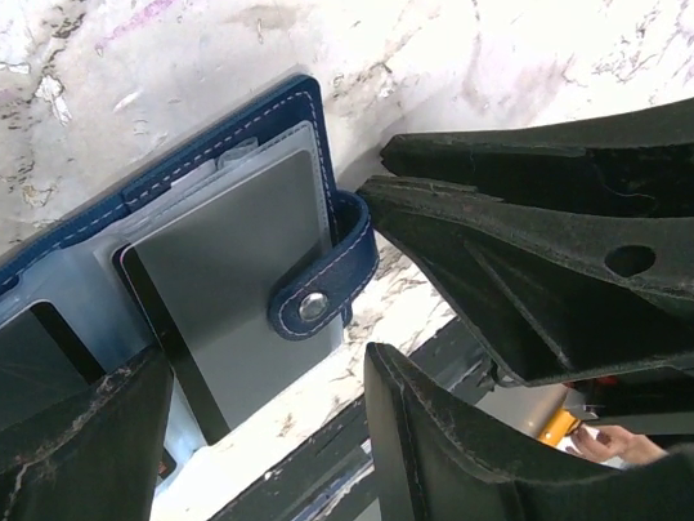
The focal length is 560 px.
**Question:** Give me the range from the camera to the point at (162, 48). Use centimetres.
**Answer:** approx. 11.2 centimetres

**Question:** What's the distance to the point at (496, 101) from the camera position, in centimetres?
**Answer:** approx. 22.8 centimetres

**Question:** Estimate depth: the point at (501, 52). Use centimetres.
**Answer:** approx. 21.3 centimetres

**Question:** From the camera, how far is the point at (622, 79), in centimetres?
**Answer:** approx. 32.4 centimetres

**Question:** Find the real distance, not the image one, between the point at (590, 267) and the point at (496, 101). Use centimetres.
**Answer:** approx. 12.0 centimetres

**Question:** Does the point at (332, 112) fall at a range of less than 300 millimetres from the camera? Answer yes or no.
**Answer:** yes

